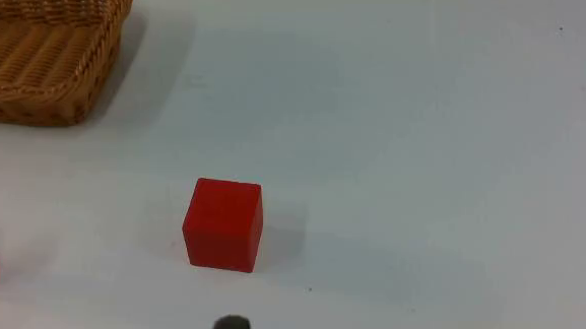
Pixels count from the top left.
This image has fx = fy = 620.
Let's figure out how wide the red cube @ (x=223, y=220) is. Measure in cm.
5.8
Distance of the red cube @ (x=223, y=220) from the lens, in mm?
427
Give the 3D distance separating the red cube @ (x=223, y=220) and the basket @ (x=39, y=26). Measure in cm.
37.1
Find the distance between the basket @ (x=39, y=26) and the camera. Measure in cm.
65.9
